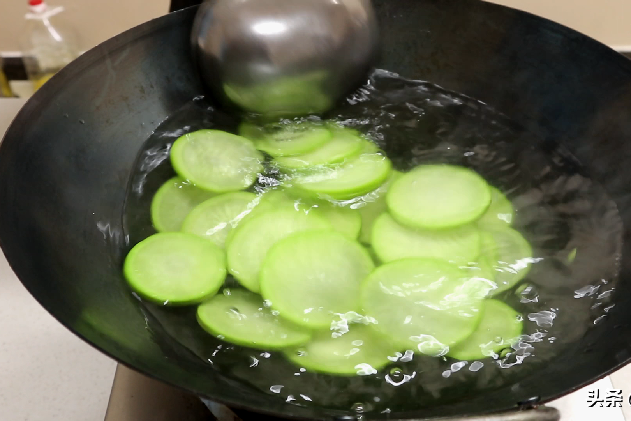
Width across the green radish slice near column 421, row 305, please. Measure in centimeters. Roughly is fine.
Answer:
6 cm
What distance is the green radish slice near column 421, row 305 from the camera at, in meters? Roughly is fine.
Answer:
0.33 m
